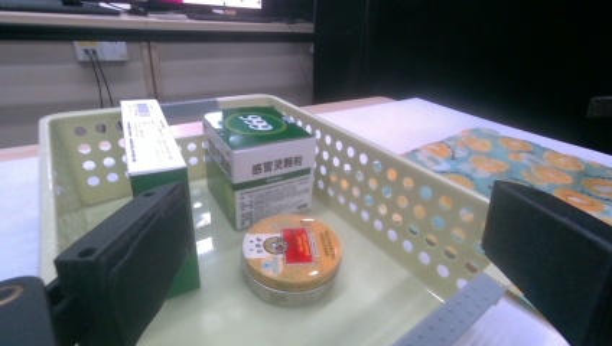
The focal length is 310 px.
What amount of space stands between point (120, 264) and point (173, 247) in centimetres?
2.2

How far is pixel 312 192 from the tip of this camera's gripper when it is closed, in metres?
0.207

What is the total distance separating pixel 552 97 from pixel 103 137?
1.002 m

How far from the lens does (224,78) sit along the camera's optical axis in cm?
161.5

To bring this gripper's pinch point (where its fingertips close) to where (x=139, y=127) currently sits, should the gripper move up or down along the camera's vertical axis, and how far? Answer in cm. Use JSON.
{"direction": "up", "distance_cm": 3.8}

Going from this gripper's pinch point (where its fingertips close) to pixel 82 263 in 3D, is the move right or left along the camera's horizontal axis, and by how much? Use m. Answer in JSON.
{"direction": "left", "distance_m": 0.049}

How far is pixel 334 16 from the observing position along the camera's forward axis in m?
1.411

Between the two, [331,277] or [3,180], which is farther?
[3,180]

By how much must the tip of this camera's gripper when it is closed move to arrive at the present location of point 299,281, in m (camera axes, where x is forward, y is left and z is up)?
(0.085, 0.014, -0.062)

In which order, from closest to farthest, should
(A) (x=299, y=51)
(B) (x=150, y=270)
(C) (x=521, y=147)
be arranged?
(B) (x=150, y=270) → (C) (x=521, y=147) → (A) (x=299, y=51)

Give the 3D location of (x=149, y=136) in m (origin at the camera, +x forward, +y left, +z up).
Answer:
(0.199, 0.100, 0.024)

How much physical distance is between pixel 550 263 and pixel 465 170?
37.0 centimetres

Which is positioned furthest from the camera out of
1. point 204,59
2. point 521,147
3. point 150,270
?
point 204,59

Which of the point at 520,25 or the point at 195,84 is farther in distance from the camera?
the point at 195,84

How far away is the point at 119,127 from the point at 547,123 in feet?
3.256

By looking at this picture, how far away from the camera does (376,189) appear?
0.251 metres

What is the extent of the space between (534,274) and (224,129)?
236mm

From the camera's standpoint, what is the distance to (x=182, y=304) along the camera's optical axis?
0.657 feet

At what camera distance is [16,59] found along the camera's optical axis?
108.7 centimetres

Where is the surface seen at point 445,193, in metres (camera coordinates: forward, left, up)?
(0.204, -0.091, -0.013)

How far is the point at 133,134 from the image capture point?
0.657ft

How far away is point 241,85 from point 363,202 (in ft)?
5.129

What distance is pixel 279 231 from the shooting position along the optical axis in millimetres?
236

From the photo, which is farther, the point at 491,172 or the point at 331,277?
the point at 491,172

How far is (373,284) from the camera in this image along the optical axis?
8.96 inches

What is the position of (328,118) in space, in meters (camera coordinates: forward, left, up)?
(0.551, -0.039, 0.096)

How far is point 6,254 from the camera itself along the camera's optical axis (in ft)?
0.748
